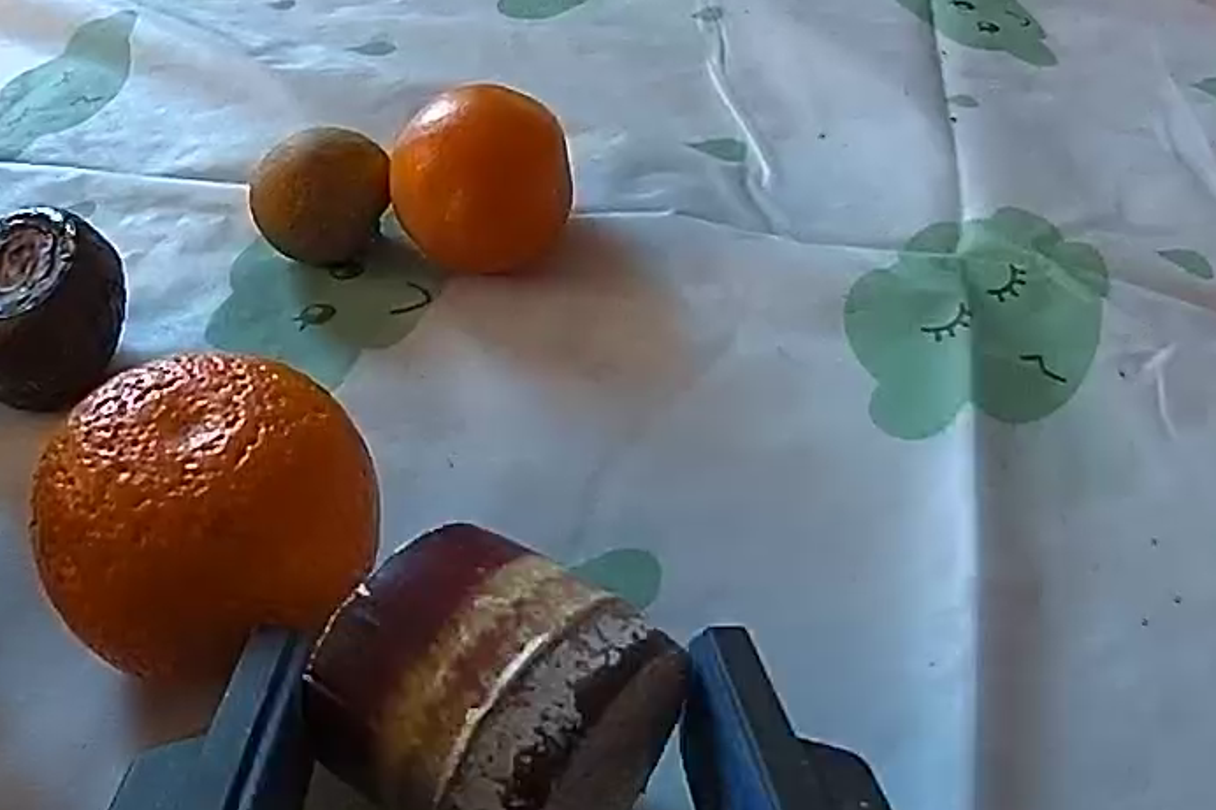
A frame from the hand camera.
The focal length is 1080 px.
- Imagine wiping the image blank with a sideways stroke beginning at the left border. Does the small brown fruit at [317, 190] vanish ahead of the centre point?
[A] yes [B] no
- A
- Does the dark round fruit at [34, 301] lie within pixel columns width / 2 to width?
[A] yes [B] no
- B
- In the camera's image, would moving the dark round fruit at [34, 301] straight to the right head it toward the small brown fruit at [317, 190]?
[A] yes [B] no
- A
